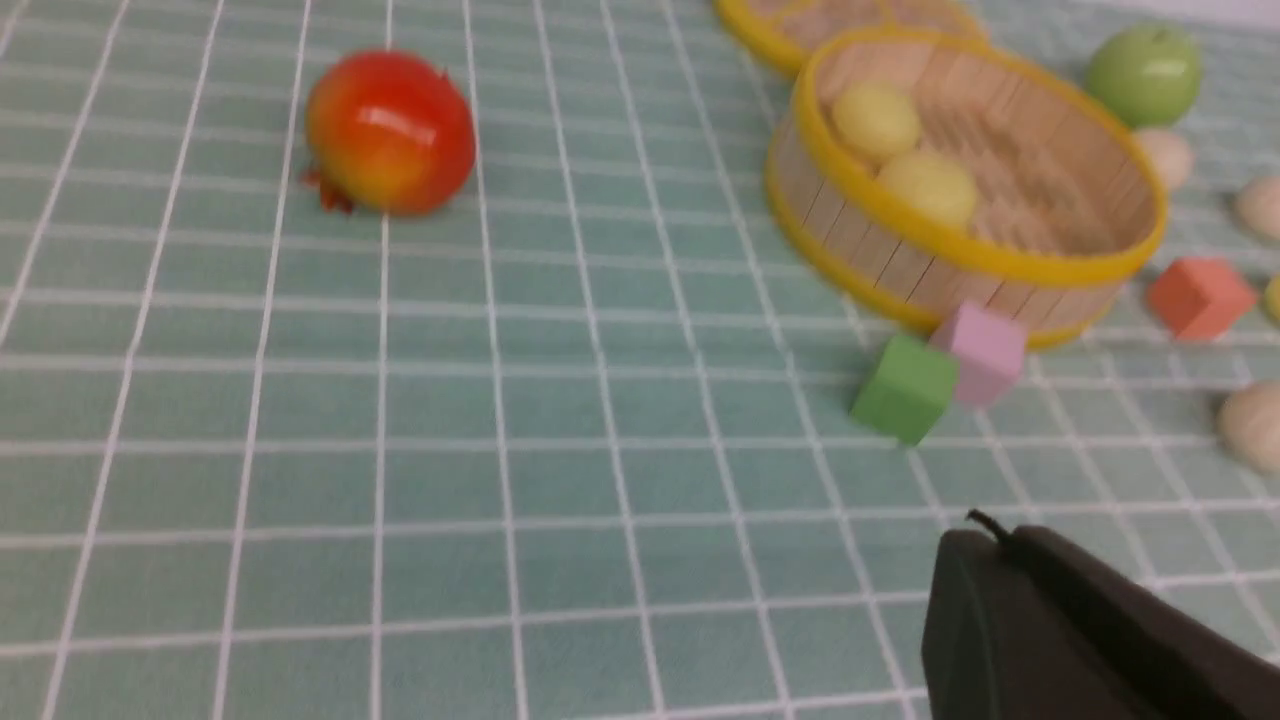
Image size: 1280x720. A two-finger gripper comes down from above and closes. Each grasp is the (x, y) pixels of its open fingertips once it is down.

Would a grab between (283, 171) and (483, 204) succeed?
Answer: No

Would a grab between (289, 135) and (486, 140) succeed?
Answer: Yes

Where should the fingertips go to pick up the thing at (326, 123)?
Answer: [[289, 129], [490, 148]]

